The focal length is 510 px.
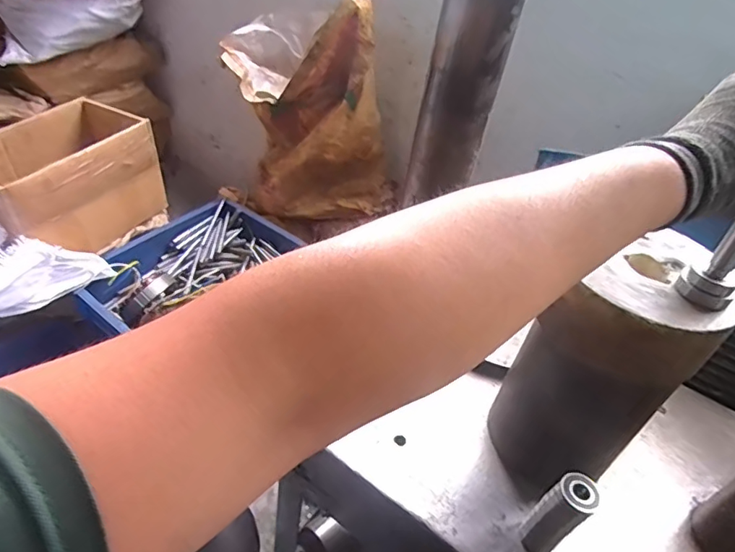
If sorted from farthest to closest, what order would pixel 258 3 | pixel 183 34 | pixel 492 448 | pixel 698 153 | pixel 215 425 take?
pixel 183 34 → pixel 258 3 → pixel 492 448 → pixel 698 153 → pixel 215 425

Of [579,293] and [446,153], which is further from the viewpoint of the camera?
[446,153]

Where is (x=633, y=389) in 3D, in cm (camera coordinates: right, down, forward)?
(21.6, 9.3, 43.3)

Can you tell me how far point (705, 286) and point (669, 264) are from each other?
49mm

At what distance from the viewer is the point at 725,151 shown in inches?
12.06

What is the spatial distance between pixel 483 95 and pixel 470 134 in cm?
3.8

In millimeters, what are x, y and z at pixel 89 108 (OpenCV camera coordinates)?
(-567, -340, 1010)

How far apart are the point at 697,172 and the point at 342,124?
89.5 centimetres

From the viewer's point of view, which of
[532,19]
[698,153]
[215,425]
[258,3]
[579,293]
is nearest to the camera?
[215,425]

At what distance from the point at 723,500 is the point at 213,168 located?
157.1 cm

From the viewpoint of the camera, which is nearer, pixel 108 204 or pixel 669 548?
pixel 669 548

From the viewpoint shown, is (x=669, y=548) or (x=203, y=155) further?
(x=203, y=155)

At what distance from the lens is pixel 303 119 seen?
1.17m

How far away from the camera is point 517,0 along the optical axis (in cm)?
40.6

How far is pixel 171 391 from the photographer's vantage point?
7.17 inches

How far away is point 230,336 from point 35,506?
3.16 inches

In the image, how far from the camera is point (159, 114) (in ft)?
5.22

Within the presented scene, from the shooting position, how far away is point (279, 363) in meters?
0.20

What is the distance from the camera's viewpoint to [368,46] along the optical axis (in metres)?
1.01

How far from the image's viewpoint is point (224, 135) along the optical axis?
5.252ft

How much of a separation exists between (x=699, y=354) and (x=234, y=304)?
1.261 ft

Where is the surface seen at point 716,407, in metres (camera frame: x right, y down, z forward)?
(0.444, 0.168, 0.685)

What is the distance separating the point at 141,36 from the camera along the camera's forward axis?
1491mm
